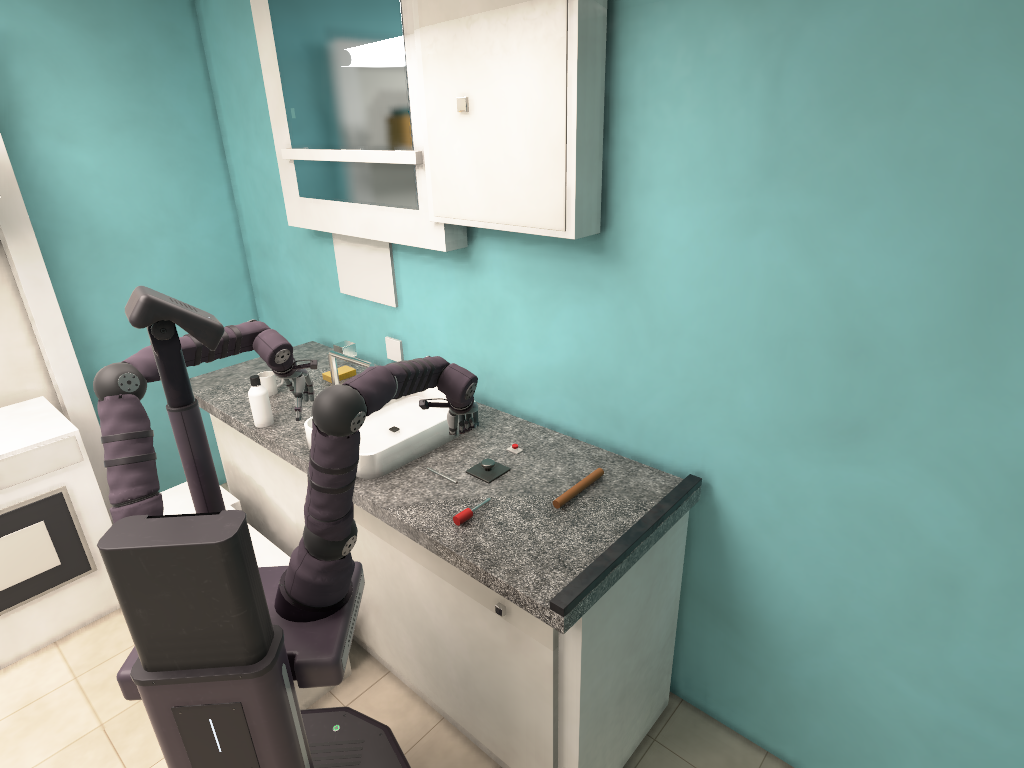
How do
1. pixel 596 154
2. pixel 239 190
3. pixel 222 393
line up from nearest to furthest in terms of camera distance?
pixel 596 154 → pixel 222 393 → pixel 239 190

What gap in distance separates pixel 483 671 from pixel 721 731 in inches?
35.08

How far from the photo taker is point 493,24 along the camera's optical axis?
5.286 feet

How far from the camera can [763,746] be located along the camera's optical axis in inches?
77.94

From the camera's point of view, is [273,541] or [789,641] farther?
[273,541]

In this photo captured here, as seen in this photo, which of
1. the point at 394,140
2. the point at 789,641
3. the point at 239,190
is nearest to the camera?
the point at 789,641

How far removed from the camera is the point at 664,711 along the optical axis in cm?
211.7

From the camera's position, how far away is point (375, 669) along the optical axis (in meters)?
2.31

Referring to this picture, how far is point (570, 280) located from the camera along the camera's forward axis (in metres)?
1.90

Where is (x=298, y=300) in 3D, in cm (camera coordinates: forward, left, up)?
(308.1, 108.4, 42.4)

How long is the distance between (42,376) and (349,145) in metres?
1.79

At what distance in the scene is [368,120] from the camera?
2096mm

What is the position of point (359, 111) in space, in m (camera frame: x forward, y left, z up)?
(2.112, 0.531, 0.949)

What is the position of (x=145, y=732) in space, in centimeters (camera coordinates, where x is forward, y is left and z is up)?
(209.7, 126.7, -120.5)

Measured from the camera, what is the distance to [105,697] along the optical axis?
2.23 metres

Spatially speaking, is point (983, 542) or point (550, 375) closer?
point (983, 542)

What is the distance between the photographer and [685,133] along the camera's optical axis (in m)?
1.51

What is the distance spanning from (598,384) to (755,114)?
34.75 inches

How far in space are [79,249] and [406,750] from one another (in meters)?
2.53

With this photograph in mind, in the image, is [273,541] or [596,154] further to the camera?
[273,541]

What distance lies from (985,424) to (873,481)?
0.27 m

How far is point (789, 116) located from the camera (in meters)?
1.35

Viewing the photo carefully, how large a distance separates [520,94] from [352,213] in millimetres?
964
